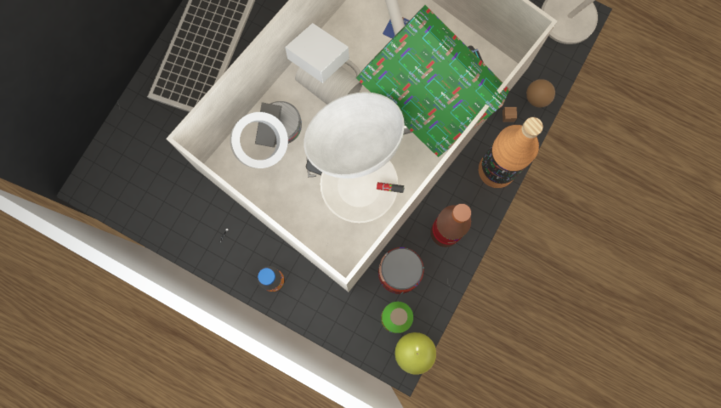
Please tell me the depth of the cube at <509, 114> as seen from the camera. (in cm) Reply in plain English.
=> Close to 140 cm.
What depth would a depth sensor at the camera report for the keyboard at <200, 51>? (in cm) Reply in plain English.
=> Approximately 144 cm.
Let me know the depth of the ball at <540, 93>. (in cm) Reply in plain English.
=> Somewhere near 138 cm.
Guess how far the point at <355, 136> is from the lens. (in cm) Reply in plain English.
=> The depth is 129 cm.
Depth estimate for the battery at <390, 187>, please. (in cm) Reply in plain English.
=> That's 126 cm.
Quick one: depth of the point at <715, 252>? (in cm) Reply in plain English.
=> I'd estimate 212 cm.
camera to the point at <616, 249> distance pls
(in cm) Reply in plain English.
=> That's 212 cm.
